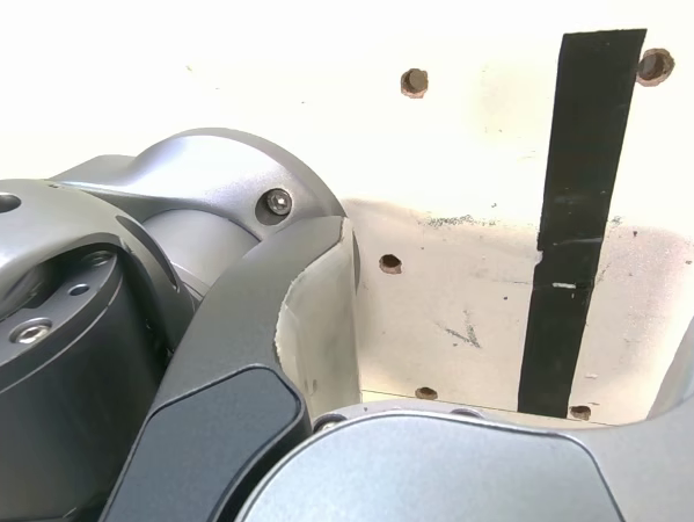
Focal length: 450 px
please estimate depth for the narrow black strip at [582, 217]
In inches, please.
Roughly 5.8in.
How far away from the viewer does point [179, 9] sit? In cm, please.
About 14.6cm from the camera.
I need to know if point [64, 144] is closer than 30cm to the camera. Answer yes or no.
Yes
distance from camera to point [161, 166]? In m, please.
I'd estimate 0.156m.
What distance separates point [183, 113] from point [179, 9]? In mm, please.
That's roughly 34mm.
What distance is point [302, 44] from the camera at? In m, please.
Maybe 0.141m.
